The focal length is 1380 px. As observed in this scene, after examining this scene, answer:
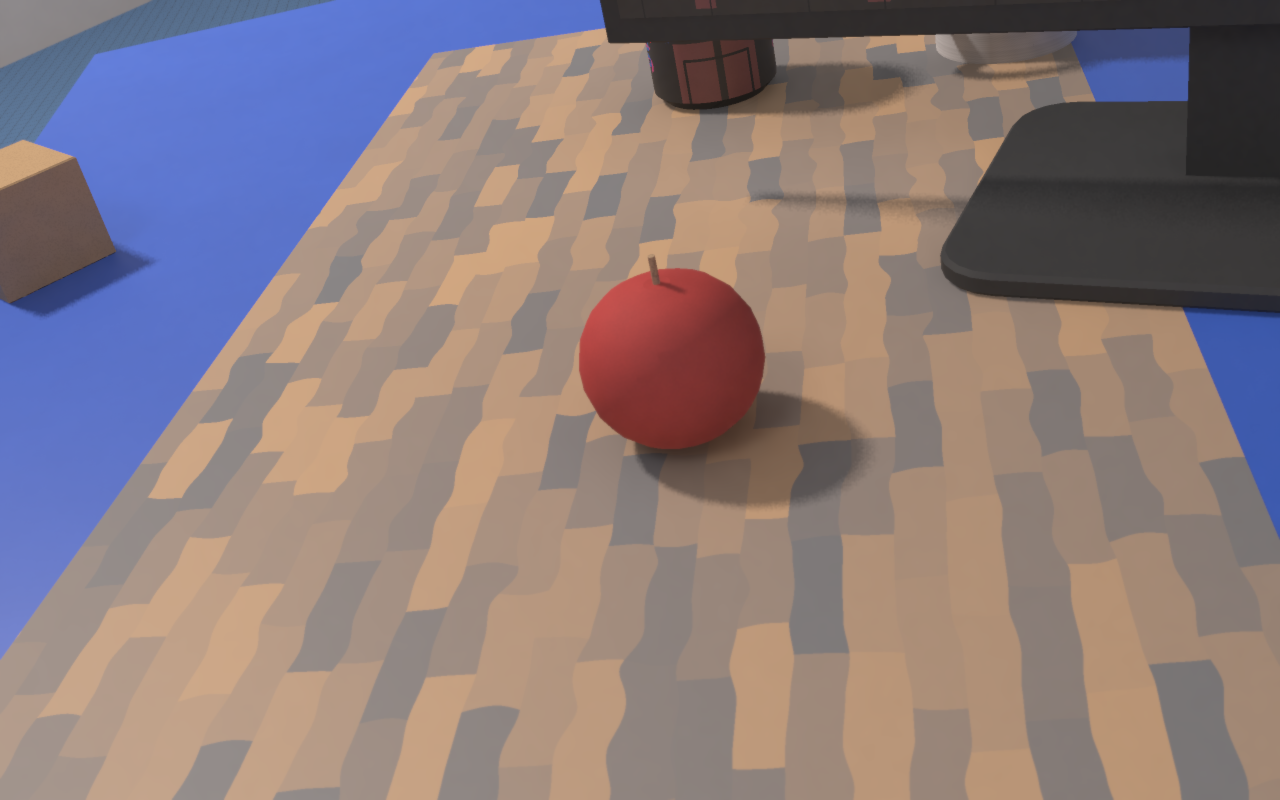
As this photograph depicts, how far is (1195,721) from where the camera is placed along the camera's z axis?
33.9cm

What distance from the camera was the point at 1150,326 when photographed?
491mm

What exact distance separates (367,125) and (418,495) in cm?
40.9

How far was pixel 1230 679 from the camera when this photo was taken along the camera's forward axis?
0.35 metres

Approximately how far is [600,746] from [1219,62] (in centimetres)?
36.1

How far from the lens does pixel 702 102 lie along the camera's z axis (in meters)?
0.74

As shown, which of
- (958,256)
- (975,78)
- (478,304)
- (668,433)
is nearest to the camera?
(668,433)

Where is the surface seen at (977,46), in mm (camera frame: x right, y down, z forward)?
(178, -186, 728)

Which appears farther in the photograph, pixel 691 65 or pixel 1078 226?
pixel 691 65

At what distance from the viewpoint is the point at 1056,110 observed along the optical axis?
63.9 cm

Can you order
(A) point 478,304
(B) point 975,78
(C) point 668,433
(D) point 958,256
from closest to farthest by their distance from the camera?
1. (C) point 668,433
2. (D) point 958,256
3. (A) point 478,304
4. (B) point 975,78

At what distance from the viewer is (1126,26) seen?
0.53 m

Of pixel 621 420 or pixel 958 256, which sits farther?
pixel 958 256

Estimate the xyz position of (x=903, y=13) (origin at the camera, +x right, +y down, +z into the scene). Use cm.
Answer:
(10.8, -15.8, 56.5)

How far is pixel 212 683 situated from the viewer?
1.380 feet

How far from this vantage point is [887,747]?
0.35 meters

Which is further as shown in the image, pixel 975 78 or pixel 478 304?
pixel 975 78

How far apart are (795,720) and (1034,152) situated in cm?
33.6

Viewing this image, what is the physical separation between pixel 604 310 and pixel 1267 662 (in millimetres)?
225

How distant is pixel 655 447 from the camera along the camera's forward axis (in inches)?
18.58

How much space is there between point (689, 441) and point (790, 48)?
41.6 centimetres

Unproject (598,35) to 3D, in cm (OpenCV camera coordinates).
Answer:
(-2.7, -23.7, 89.8)

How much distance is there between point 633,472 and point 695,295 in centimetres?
6.6
